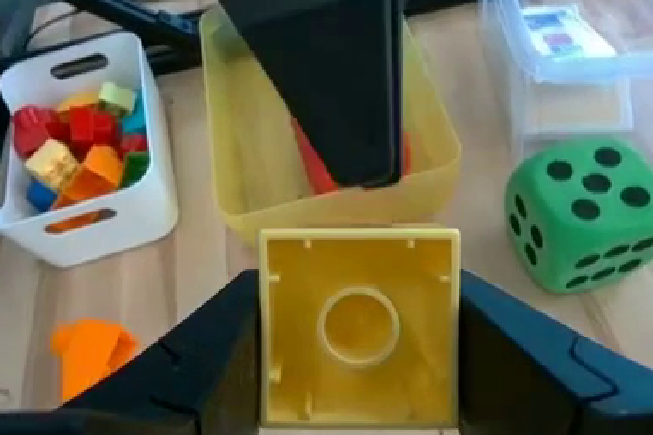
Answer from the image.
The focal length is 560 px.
(1) If the yellow plastic block at (357, 283) and the small yellow block at (117, 96) traded places in a tray, with the small yellow block at (117, 96) moving to where the yellow plastic block at (357, 283) is, which way in the image would the small yellow block at (117, 96) move, right or left?
A) left
B) right
Solution: B)
(2) Because of the small yellow block at (117, 96), which side of the frame is the risky lane, left or right?
A) left
B) right
Solution: A)
(3) From the camera's viewpoint, on which side of the yellow plastic block at (357, 283) is the green die at (587, 197) not located: left or right?
A) left
B) right
Solution: A)
(4) Towing the small yellow block at (117, 96) and the yellow plastic block at (357, 283) away from the lens together, is the yellow plastic block at (357, 283) the trailing one?
A) yes
B) no
Solution: A)
